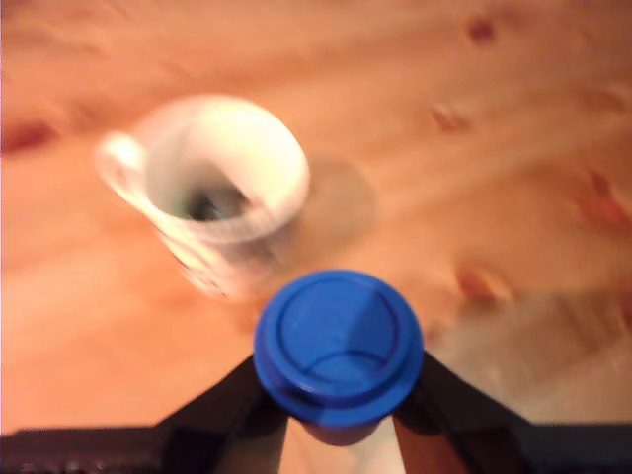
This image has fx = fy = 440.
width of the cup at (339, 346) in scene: 3.4 cm.
